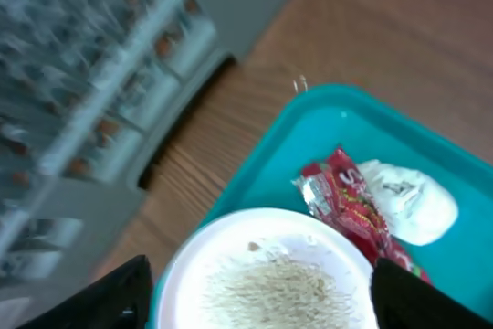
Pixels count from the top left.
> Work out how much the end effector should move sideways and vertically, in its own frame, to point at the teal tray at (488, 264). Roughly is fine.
The gripper should go 17 centimeters right and 9 centimeters down.
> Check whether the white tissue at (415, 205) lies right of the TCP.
yes
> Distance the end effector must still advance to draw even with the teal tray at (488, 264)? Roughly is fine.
Approx. 9 centimeters.
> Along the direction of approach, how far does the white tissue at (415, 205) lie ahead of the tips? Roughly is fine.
10 centimeters in the pointing direction.
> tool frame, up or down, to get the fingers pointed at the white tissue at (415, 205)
It's down in the gripper's frame.
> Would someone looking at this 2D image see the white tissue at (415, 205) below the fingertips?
No.
